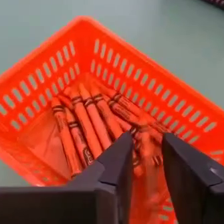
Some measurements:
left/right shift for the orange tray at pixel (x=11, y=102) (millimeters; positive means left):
+96
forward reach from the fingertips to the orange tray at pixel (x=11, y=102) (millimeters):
53
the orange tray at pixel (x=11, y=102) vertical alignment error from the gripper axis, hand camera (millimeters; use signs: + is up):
+3
